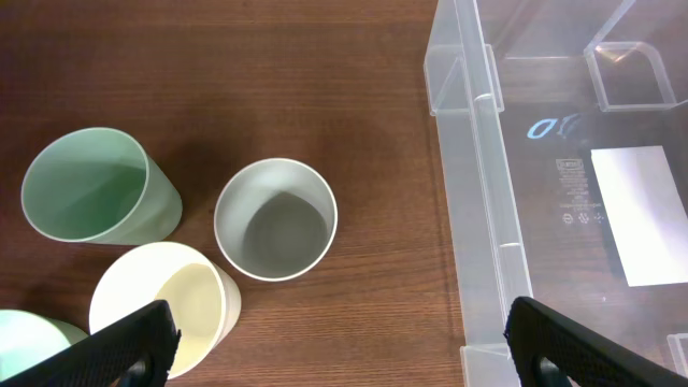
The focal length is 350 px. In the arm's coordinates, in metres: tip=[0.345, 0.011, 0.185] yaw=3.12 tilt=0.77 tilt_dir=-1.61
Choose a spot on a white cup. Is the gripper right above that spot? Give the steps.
White cup: pixel (275, 210)
Going straight down, the gripper lands at: (338, 311)
Gap right in the image ≈ -0.055 m
Gap up in the image ≈ 0.081 m
Image right, in the arm's axes = (cos(yaw), sin(yaw)) = (cos(3.12), sin(3.12)) = (-1.000, 0.022)
Image up, in the arm's axes = (-sin(yaw), cos(yaw)) = (-0.022, -1.000)
Move = gap right · image right + gap up · image up = -0.055 · (-1.000, 0.022) + 0.081 · (-0.022, -1.000) = (0.053, -0.082) m
Goal = tip + move = (0.345, 0.011) + (0.053, -0.082) = (0.398, -0.071) m
Distance to move = √(0.053² + (-0.082)²) = 0.098 m
Lined up (within 0.02 m)? 0.098 ≥ 0.02, so no
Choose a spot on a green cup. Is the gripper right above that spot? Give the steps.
Green cup: pixel (101, 198)
Going straight down, the gripper lands at: (338, 311)
Gap right in the image ≈ -0.193 m
Gap up in the image ≈ 0.084 m
Image right, in the arm's axes = (cos(yaw), sin(yaw)) = (cos(3.12), sin(3.12)) = (-1.000, 0.022)
Image up, in the arm's axes = (-sin(yaw), cos(yaw)) = (-0.022, -1.000)
Move = gap right · image right + gap up · image up = -0.193 · (-1.000, 0.022) + 0.084 · (-0.022, -1.000) = (0.191, -0.088) m
Goal = tip + move = (0.345, 0.011) + (0.191, -0.088) = (0.536, -0.077) m
Distance to move = √(0.191² + (-0.088)²) = 0.210 m
Lined up (within 0.02 m)? 0.210 ≥ 0.02, so no
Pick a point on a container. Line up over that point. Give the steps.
Container: pixel (557, 74)
Going straight down, the gripper lands at: (338, 311)
Gap right in the image ≈ 0.217 m
Gap up in the image ≈ 0.228 m
Image right, in the arm's axes = (cos(yaw), sin(yaw)) = (cos(3.12), sin(3.12)) = (-1.000, 0.022)
Image up, in the arm's axes = (-sin(yaw), cos(yaw)) = (-0.022, -1.000)
Move = gap right · image right + gap up · image up = 0.217 · (-1.000, 0.022) + 0.228 · (-0.022, -1.000) = (-0.222, -0.223) m
Goal = tip + move = (0.345, 0.011) + (-0.222, -0.223) = (0.123, -0.212) m
Distance to move = √((-0.222)² + (-0.223)²) = 0.315 m
Lined up to begin with (within 0.02 m)? 0.315 ≥ 0.02, so no
